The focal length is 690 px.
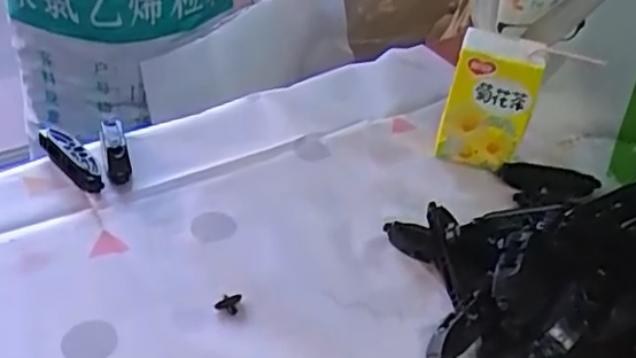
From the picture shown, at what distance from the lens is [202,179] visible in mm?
538

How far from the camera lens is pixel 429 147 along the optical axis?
59.6 cm

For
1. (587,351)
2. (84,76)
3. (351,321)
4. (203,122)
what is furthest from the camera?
(84,76)

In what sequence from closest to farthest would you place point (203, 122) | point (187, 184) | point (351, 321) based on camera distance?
point (351, 321) < point (187, 184) < point (203, 122)

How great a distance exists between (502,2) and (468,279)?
231 mm

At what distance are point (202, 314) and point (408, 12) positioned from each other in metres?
0.721

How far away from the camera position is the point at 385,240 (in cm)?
51.0

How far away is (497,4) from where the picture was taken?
55.5cm

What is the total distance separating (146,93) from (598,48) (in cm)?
69.4

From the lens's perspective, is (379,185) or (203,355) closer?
(203,355)

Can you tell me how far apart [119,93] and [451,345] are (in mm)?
754

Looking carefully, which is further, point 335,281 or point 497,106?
point 497,106

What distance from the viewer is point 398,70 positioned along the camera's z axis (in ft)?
2.254

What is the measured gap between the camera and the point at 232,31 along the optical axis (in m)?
0.917

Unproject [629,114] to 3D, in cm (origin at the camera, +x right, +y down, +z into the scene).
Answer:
(25.5, -5.3, 56.4)

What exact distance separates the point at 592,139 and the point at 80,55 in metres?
0.711

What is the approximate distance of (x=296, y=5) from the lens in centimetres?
92.6

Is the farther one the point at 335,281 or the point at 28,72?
the point at 28,72

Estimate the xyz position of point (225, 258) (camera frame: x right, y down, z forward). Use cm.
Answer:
(-6.3, 5.5, 47.7)

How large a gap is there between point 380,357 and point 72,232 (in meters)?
0.226

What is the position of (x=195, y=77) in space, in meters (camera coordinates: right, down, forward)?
(-0.178, -0.148, 1.016)

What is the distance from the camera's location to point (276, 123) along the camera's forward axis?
1.932 ft

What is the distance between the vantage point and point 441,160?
1.945 feet
